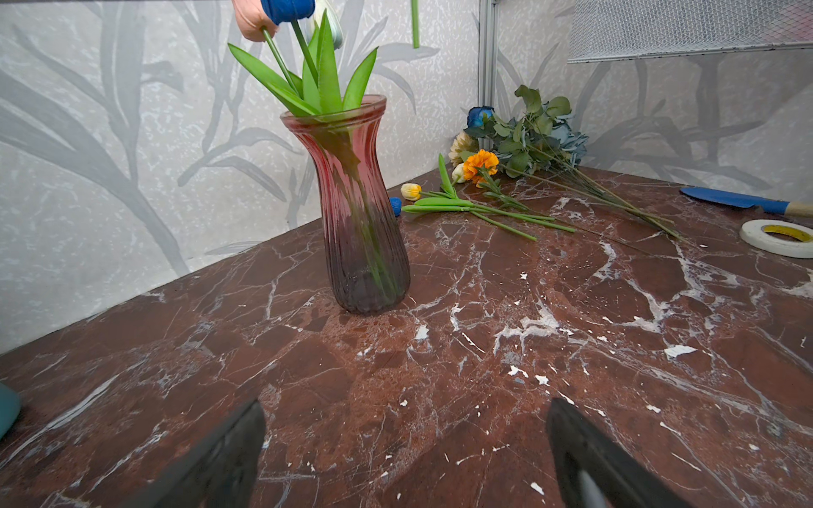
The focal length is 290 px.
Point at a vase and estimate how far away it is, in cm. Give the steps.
Pixel: (365, 251)
Opposite edges: (334, 113), (376, 312)
Apparent size = sqrt((376 - 334)^2 + (312 - 113)^2) = 203 px
True size ≈ 20.6 cm
Depth = focal length * true size / apparent size = 290 * 20.6 / 203 = 29.4 cm
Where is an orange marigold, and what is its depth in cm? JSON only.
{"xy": [484, 159], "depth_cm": 59.8}
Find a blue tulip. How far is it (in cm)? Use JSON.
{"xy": [475, 113], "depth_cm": 70.0}
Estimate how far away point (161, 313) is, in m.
0.410
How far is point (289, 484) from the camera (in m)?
0.221
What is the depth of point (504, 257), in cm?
41.5
